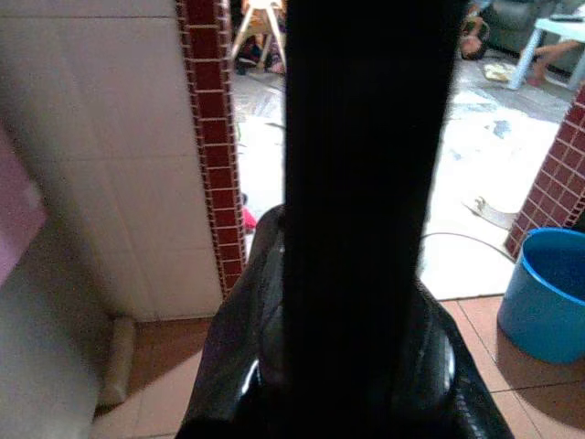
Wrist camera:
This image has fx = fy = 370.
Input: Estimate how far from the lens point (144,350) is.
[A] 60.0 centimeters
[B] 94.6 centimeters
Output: [B]
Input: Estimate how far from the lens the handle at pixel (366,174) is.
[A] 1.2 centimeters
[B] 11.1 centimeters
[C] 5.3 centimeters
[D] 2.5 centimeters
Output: [C]
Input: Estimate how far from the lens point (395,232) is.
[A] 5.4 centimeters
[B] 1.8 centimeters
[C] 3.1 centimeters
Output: [A]
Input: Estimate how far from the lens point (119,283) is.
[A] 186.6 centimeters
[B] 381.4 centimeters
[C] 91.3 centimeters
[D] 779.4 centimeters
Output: [C]
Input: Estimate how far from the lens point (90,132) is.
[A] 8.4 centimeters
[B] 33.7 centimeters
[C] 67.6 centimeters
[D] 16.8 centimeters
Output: [C]
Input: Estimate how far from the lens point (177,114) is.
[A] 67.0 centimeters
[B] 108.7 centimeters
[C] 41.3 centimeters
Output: [A]
